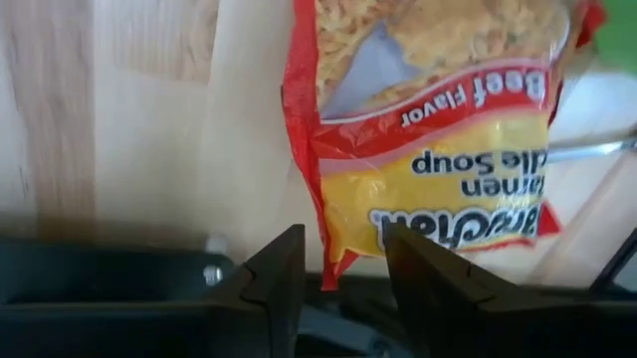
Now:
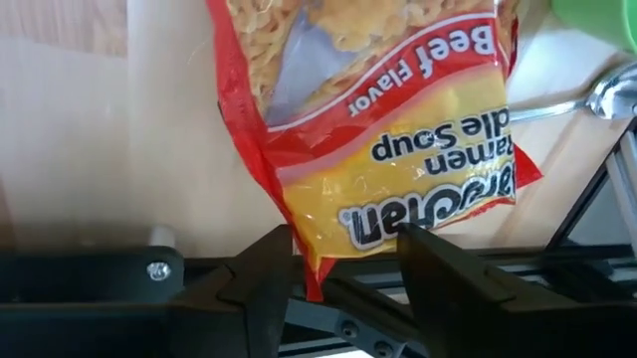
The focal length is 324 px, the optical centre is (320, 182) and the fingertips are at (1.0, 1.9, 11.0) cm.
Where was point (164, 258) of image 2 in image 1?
[218, 263]
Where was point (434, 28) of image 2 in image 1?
[494, 64]
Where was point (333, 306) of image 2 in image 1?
[366, 324]
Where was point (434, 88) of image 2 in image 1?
[483, 117]
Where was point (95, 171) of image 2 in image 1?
[167, 180]
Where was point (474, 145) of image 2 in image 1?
[510, 177]
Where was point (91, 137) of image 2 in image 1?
[168, 151]
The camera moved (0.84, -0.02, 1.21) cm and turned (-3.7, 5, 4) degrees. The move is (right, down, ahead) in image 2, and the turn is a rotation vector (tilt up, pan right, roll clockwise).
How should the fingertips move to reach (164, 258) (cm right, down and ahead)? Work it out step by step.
Match in image 1: (218, 263)
Lens distortion: small
Corrected for the turn = (218, 263) rotated by (3.7, -5, -4) degrees = (193, 251)
Disparity in x = 193 - 164 = 29 px
Pixels from centre = 193 - 320 = -127 px
Depth = (focal length * move right - pixels from centre * move ahead) / disparity = (324 * 0.84 - (-127) * 1.21) / 29 = (272.16 - (-153.67)) / 29 = 425.83 / 29 = 14.7 cm
Right of the camera = (x - centre x) * depth / focal length = (164 - 320) * 14.7 / 324 = -7.1 cm
Down from the camera = (y - centre y) * depth / focal length = (258 - 182) * 14.7 / 324 = 3.4 cm
From the fingertips = (right, down, depth) - fingertips = (-7.1, 3.4, 14.7) - (1.0, 1.9, 11.0) = (-8.1, 1.5, 3.7) cm
Is that point where the fingertips would close? no
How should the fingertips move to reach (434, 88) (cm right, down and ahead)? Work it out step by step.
Match in image 1: (483, 117)
Lens distortion: small, but there's too little parallax to triangulate reliably
Depth by eye ≈ 9.8 cm
Right of the camera = (x - centre x) * depth / focal length = (434 - 320) * 9.8 / 324 = 3.4 cm
Down from the camera = (y - centre y) * depth / focal length = (88 - 182) * 9.8 / 324 = -2.8 cm
From the fingertips = (right, down, depth) - fingertips = (3.4, -2.8, 9.8) - (1.0, 1.9, 11.0) = (2.4, -4.7, -1.2) cm
Is that point where the fingertips would close? no
